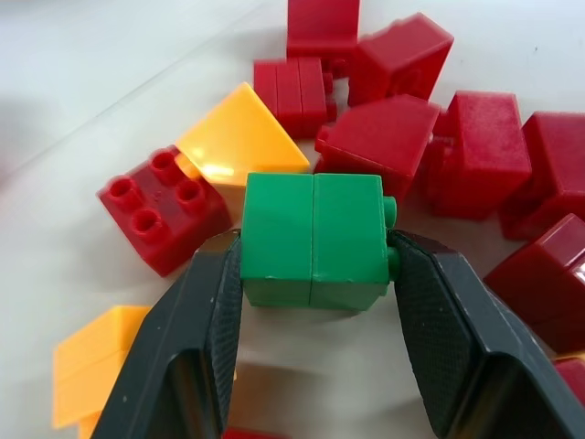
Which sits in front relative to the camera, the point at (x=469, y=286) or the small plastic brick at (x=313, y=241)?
point at (x=469, y=286)
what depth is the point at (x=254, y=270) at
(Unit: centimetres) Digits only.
9.4
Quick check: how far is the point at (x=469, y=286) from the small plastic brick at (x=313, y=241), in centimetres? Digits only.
4.0
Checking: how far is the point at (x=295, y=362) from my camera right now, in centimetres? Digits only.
10.5
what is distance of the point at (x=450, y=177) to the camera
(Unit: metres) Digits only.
0.109
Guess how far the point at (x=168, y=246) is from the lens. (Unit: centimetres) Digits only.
10.9
